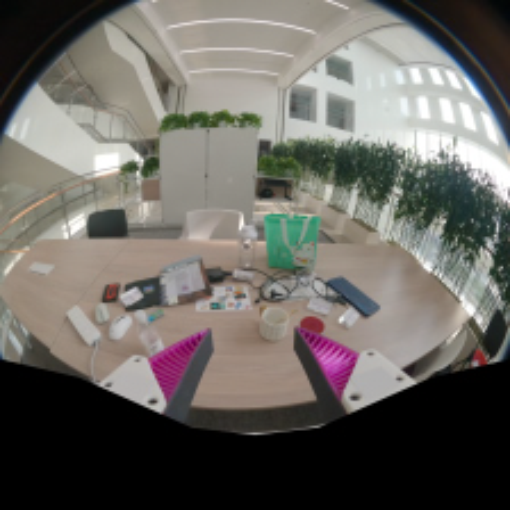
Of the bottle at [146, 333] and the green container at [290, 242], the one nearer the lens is the bottle.
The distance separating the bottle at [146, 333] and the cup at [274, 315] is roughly 0.395 m.
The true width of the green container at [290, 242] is 0.226 m.
